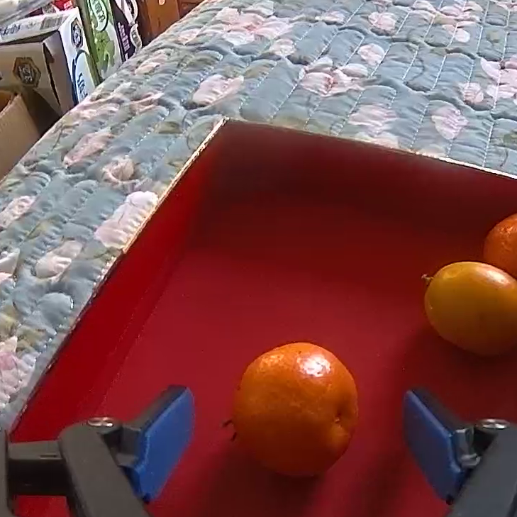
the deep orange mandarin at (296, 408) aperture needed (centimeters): 3.6
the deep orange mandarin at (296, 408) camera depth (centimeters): 13.9
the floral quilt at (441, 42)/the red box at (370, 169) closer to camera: red box
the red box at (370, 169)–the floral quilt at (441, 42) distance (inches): 7.4
